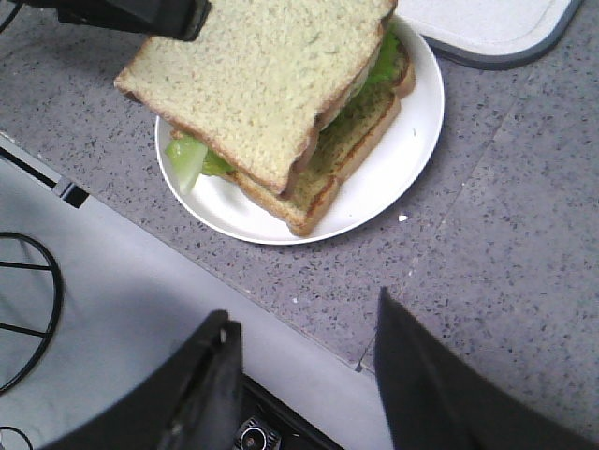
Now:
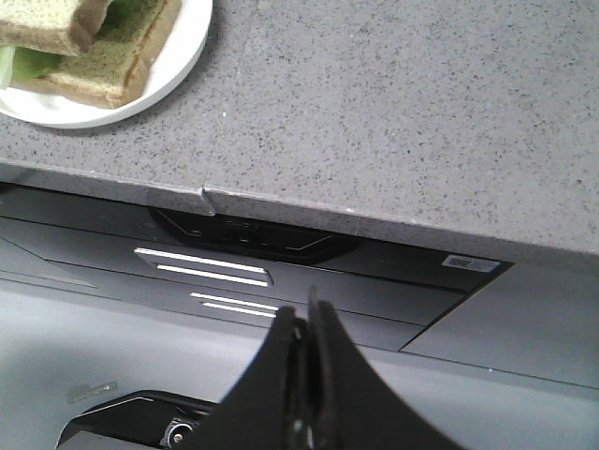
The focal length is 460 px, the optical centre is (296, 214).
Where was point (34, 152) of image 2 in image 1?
[198, 244]
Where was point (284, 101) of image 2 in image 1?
[493, 283]
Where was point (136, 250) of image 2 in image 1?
hidden
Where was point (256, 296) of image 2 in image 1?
hidden
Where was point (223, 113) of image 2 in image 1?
[409, 272]
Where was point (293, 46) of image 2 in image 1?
[526, 208]
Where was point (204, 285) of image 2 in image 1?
hidden
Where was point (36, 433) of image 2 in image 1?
[136, 366]
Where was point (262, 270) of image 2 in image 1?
hidden
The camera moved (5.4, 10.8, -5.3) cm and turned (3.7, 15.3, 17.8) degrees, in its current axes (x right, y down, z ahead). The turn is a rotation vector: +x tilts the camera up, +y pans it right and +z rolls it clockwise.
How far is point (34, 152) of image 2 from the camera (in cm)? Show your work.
Same point in image 1: (198, 244)
Lens distortion: small
Without the rotation = (198, 244) rotated by (-3.7, -15.3, -17.8) degrees = (80, 330)
Parallax in y = 330 - 152 = 178 px
Pixels from centre = 330 - 214 = 116 px
Depth = (focal length · move down - pixels from centre · move ahead) / parallax = (460 · 10.8 - 116 · (-5.3)) / 178 = (4968 - (-614.8)) / 178 = 5582.8 / 178 = 31.4 cm
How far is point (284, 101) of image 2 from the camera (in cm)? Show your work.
Same point in image 1: (493, 283)
Lens distortion: small
Without the rotation = (493, 283) rotated by (-3.7, -15.3, -17.8) degrees = (377, 266)
Parallax in y = 266 - 101 = 165 px
Pixels from centre = 266 - 214 = 52 px
Depth = (focal length · move down - pixels from centre · move ahead) / parallax = (460 · 10.8 - 52 · (-5.3)) / 165 = (4968 - (-275.6)) / 165 = 5243.6 / 165 = 31.8 cm
